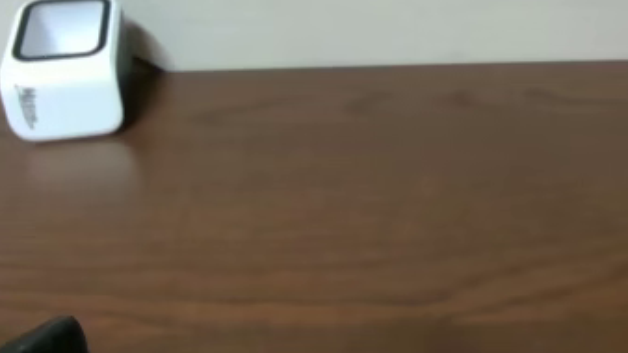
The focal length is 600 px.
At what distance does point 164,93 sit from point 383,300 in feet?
1.08

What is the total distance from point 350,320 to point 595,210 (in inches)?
7.09

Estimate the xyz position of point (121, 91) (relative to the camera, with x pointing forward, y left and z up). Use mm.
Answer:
(513, 155, 70)

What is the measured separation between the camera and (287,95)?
0.55 meters

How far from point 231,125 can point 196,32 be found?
128 millimetres

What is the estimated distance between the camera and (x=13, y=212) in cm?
43.5

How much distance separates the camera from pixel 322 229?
38.9 centimetres

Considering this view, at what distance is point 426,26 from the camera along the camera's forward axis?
1.843 feet

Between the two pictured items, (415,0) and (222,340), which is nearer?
(222,340)

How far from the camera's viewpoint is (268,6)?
56.7 cm

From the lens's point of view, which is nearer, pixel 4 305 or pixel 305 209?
pixel 4 305

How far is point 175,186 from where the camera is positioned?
443mm

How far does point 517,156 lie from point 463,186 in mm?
58

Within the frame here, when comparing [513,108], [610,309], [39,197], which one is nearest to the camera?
[610,309]

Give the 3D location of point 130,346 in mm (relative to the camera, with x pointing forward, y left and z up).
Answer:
(325, 92, -87)

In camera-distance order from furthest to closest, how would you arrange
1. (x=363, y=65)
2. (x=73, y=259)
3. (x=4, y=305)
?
(x=363, y=65), (x=73, y=259), (x=4, y=305)

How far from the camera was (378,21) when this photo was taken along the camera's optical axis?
1.849ft

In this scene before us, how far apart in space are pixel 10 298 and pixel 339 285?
0.608 feet

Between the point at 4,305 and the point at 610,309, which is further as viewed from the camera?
the point at 4,305

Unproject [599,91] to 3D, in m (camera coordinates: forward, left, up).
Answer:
(0.510, -0.255, 0.075)

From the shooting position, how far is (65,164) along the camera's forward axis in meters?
0.48

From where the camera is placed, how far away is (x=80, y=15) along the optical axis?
1.731 ft

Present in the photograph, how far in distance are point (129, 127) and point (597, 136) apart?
0.38 m
